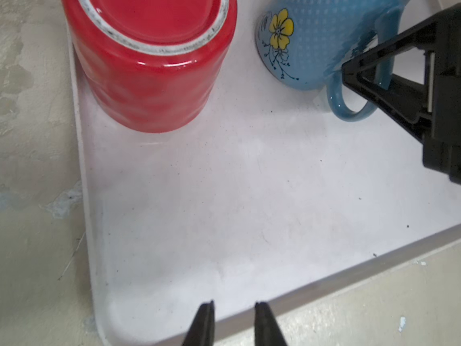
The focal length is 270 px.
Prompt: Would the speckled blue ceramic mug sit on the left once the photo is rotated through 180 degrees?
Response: yes

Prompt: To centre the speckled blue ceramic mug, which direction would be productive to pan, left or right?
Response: right

